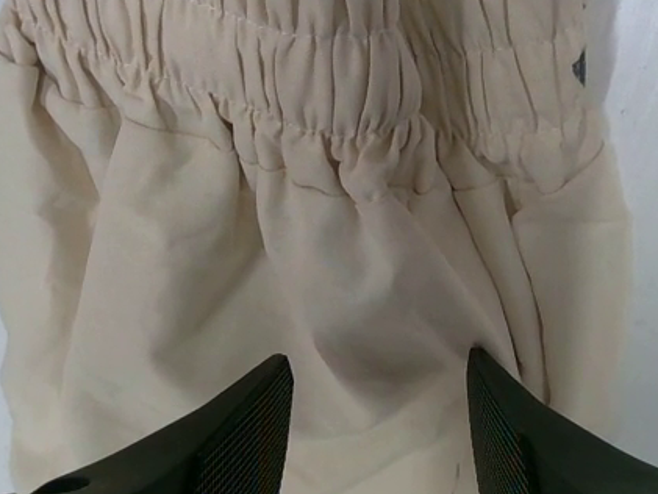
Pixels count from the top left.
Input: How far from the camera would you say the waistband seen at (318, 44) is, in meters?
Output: approximately 0.138 m
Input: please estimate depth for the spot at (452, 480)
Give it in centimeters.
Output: approximately 18.8 cm
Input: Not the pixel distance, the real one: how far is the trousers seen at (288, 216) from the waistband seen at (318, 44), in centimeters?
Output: approximately 4.0 cm
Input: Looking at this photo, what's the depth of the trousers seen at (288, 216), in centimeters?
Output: approximately 15.2 cm
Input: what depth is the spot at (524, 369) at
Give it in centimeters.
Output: approximately 15.9 cm
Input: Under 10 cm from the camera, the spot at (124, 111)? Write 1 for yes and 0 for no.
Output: 0
